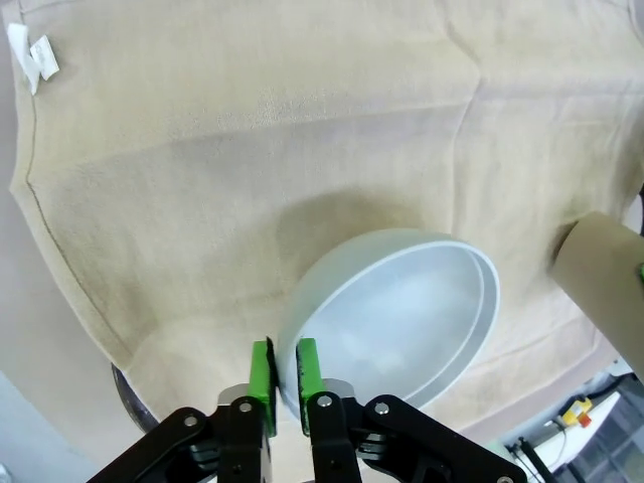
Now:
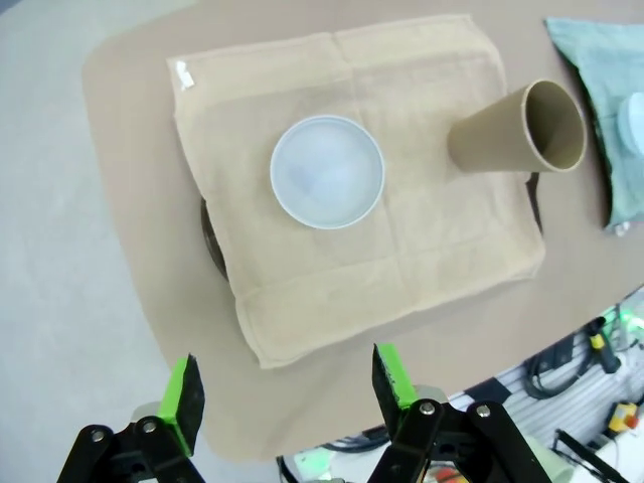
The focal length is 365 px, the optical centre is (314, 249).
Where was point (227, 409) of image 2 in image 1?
out of view
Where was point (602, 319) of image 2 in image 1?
hidden
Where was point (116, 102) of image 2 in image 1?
out of view
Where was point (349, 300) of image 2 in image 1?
hidden
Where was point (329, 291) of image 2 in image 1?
hidden
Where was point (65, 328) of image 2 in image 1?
out of view
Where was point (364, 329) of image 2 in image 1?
hidden
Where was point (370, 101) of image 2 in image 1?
[480, 140]
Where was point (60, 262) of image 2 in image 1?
out of view
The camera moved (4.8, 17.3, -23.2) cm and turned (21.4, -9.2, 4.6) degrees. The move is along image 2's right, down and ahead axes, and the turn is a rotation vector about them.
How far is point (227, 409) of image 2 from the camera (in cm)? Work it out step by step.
Match in image 1: out of view, so can't triangulate
Estimated depth ≈ 43.5 cm
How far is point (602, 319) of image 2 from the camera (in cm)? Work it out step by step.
Match in image 1: hidden, so can't triangulate
Estimated depth ≈ 61.5 cm
